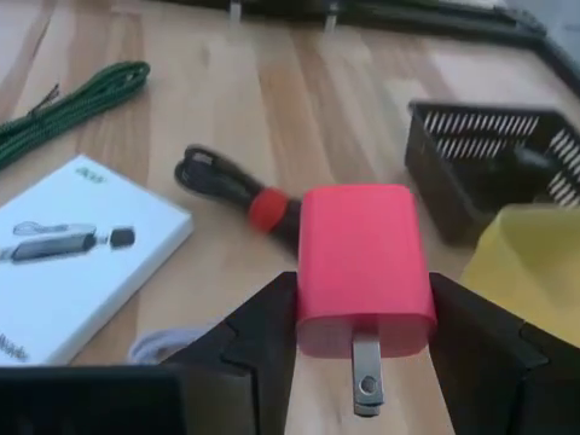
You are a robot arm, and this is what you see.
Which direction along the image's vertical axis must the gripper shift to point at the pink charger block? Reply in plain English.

Head up to aim at the pink charger block.

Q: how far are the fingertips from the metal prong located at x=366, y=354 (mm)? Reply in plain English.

It's 24 mm.

